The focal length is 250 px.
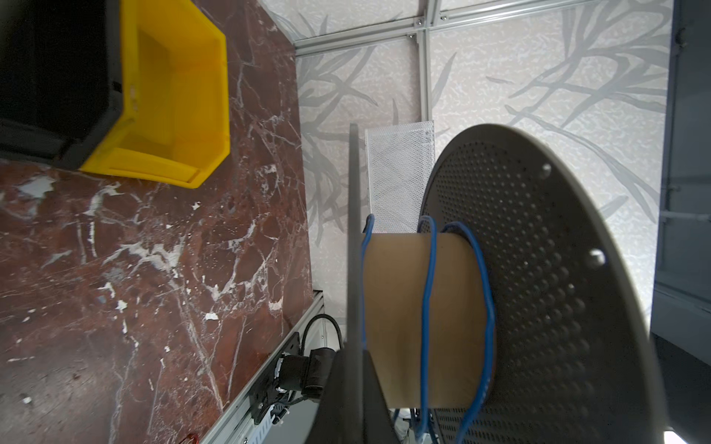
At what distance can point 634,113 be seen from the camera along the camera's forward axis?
0.63 metres

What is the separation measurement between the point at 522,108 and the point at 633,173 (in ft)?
1.04

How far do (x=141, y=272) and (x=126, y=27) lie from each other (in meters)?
0.23

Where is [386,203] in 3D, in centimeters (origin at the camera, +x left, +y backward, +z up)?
(-10.1, -77.0, 5.1)

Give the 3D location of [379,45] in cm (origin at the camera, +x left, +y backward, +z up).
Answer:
(-7.3, -73.1, 48.2)

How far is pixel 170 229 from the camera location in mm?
319

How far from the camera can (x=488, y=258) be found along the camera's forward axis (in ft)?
0.38

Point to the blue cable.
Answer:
(425,307)

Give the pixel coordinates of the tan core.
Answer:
(396,300)

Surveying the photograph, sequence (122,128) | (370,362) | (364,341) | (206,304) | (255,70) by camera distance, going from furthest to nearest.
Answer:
(255,70) → (206,304) → (122,128) → (364,341) → (370,362)

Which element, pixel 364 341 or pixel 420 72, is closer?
pixel 364 341

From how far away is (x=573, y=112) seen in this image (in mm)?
659

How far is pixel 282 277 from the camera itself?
0.60 m

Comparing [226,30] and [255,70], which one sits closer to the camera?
[226,30]

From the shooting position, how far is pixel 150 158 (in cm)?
25.2

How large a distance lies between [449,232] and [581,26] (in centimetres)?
85.3

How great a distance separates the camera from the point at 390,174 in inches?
29.86

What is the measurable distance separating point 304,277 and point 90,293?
0.50 m

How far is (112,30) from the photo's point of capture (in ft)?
0.63
